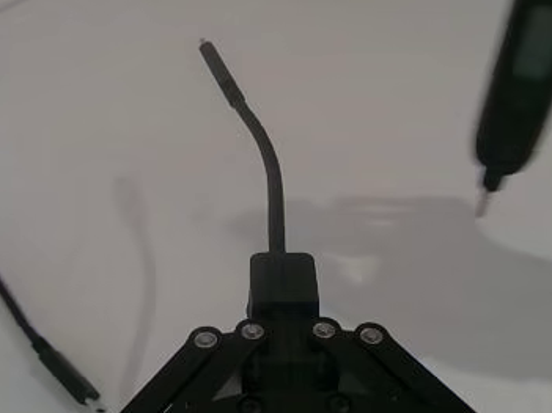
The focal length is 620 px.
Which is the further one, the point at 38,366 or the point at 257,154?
the point at 257,154

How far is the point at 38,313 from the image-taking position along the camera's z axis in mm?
290

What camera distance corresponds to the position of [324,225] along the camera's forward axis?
34.2cm

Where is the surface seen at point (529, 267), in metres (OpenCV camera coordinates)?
(0.131, 0.032, 0.324)

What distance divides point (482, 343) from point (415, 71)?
0.234 metres

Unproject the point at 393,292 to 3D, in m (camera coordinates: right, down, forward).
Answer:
(0.058, 0.043, 0.309)

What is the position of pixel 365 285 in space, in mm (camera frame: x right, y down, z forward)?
(45, 39, 313)

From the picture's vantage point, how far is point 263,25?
507 mm

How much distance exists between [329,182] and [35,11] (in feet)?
0.988

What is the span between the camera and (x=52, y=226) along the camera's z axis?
32.9 centimetres

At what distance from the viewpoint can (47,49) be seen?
18.05 inches

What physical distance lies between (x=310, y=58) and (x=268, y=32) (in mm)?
53

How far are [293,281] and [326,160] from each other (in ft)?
0.739

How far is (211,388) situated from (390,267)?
204 mm

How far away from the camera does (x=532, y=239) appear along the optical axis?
1.110 ft

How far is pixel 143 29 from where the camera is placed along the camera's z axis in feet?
1.628

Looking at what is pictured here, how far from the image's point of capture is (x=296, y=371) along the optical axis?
144mm

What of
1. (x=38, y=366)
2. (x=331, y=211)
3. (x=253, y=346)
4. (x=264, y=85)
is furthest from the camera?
(x=264, y=85)

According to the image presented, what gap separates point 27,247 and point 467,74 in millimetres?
326

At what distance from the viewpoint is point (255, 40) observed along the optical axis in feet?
1.611

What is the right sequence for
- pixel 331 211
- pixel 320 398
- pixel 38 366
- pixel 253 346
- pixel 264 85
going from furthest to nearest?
pixel 264 85 > pixel 331 211 > pixel 38 366 > pixel 253 346 > pixel 320 398

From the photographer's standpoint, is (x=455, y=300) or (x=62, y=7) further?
(x=62, y=7)

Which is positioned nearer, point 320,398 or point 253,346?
point 320,398
